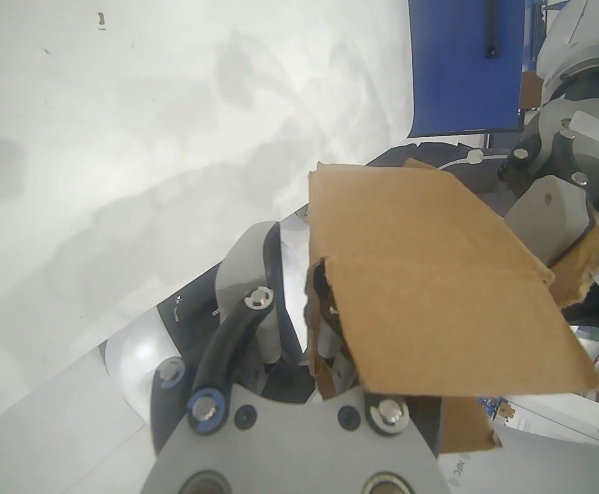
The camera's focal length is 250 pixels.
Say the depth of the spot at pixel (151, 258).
21.1 centimeters
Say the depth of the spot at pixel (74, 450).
68.1 centimeters
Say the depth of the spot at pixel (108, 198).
18.1 centimeters
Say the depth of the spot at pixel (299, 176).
31.8 centimeters
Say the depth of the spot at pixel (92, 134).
16.6 centimeters
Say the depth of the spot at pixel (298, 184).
31.9 centimeters
